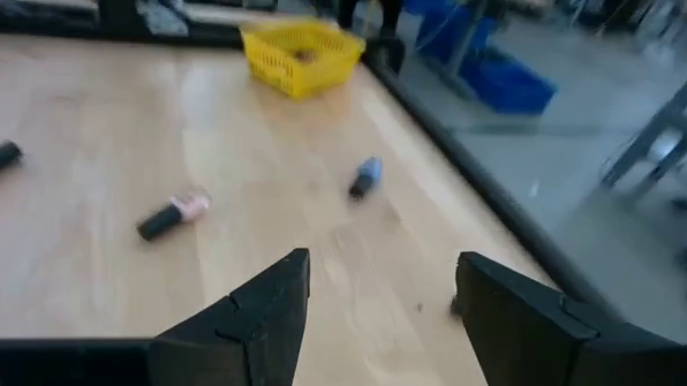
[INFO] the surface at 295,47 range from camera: 2 feet
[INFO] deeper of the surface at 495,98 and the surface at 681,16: the surface at 681,16
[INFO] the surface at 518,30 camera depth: 16 feet
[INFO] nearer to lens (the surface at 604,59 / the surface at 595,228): the surface at 595,228
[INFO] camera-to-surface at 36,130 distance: 1 foot
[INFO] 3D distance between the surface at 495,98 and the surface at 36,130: 10 feet
